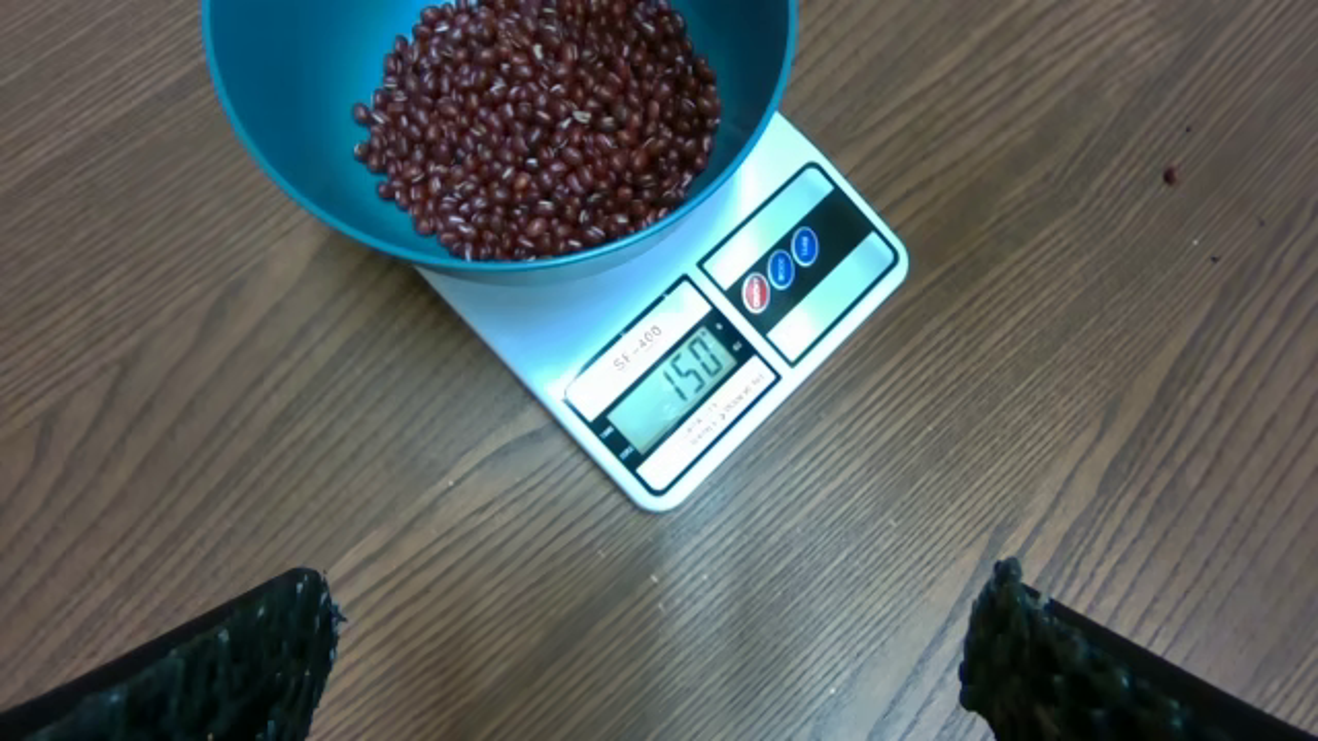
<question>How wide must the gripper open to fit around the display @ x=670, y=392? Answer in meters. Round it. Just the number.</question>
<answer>0.02</answer>
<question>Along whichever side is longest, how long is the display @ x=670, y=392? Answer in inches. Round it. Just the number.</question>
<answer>2</answer>
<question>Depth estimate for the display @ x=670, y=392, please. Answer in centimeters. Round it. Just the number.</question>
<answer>26</answer>
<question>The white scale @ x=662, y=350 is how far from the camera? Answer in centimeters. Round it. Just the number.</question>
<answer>26</answer>
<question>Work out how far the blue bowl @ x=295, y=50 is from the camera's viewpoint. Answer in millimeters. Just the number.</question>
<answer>214</answer>
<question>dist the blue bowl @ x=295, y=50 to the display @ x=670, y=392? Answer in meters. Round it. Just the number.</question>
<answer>0.17</answer>
